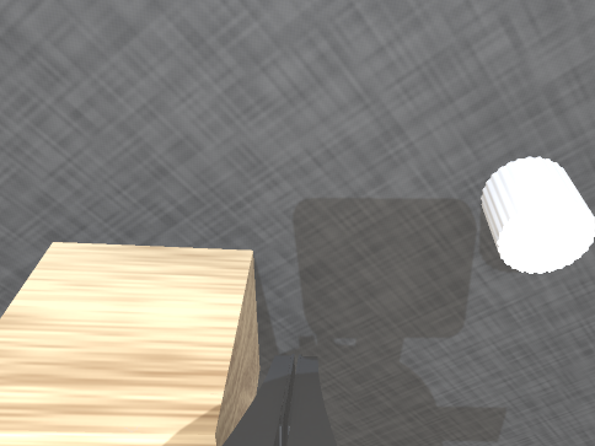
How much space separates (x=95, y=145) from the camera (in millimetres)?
128

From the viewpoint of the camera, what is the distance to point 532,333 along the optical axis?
16.0 cm

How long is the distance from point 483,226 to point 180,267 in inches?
3.18

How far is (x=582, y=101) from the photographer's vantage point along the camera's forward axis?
0.362ft

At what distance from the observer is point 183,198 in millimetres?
135

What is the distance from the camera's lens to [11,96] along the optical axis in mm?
121

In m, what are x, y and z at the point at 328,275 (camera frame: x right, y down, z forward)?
(0.009, 0.015, 0.149)

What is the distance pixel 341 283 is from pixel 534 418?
102 millimetres

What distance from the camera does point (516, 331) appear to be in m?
0.159

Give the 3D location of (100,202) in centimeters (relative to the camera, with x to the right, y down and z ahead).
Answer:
(-5.0, -0.5, 13.8)

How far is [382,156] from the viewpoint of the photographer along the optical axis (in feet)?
0.405

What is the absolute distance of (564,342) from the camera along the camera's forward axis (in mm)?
161
